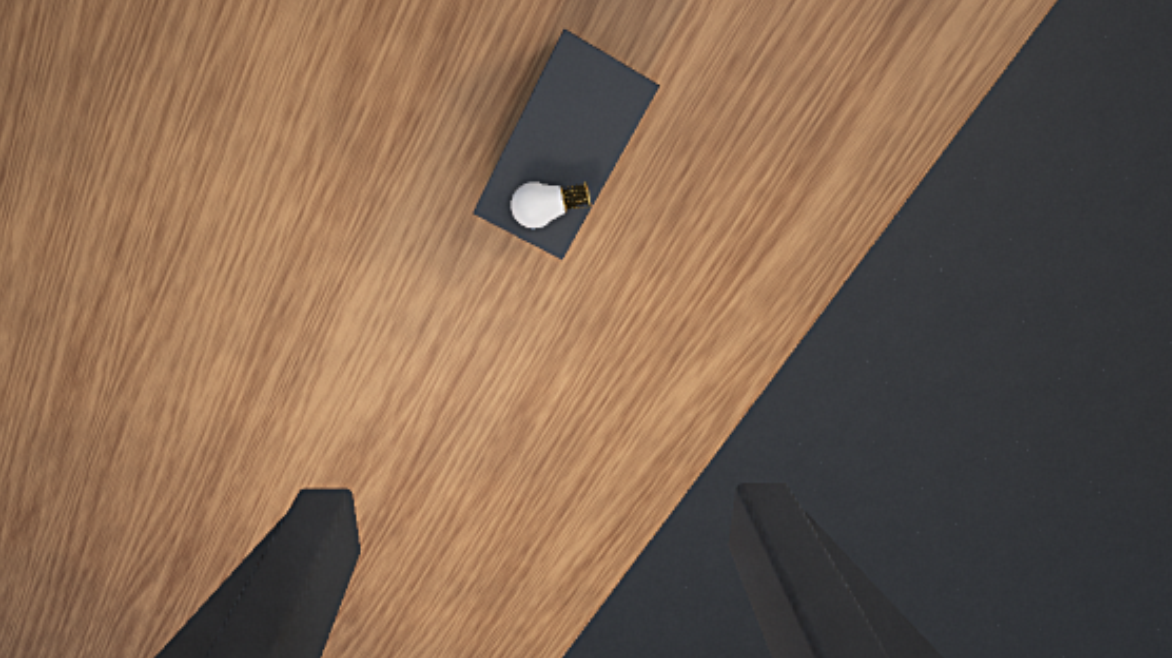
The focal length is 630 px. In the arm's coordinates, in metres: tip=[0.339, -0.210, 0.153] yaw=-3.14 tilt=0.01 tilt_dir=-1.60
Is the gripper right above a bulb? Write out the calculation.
Bulb: pixel (547, 203)
Where the gripper would land: (542, 210)
Error right in the picture ≈ 0.002 m
Error up in the picture ≈ 0.003 m
Picture right, in the arm's axes = (cos(yaw), sin(yaw)) = (cos(-3.14), sin(-3.14)) = (-1.000, -0.002)
Picture up, in the arm's axes = (-sin(yaw), cos(yaw)) = (0.002, -1.000)
Move = error right × picture right + error up × picture up = 0.002 × (-1.000, -0.002) + 0.003 × (0.002, -1.000) = (-0.002, -0.003) m
Target = tip + move = (0.339, -0.210) + (-0.002, -0.003) = (0.337, -0.213) m
Distance to move = √((-0.002)² + (-0.003)²) = 0.004 m
Lined up (within 0.02 m)? 0.004 < 0.02, so yes
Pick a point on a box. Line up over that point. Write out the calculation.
Box: pixel (568, 138)
Where the gripper would land: (542, 210)
Error right in the picture ≈ 0.013 m
Error up in the picture ≈ 0.033 m
Picture right, in the arm's axes = (cos(yaw), sin(yaw)) = (cos(-3.14), sin(-3.14)) = (-1.000, -0.002)
Picture up, in the arm's axes = (-sin(yaw), cos(yaw)) = (0.002, -1.000)
Move = error right × picture right + error up × picture up = 0.013 × (-1.000, -0.002) + 0.033 × (0.002, -1.000) = (-0.013, -0.033) m
Target = tip + move = (0.339, -0.210) + (-0.013, -0.033) = (0.326, -0.243) m
Distance to move = √((-0.013)² + (-0.033)²) = 0.035 m
Already lined up (within 0.02 m)? 0.035 ≥ 0.02, so no
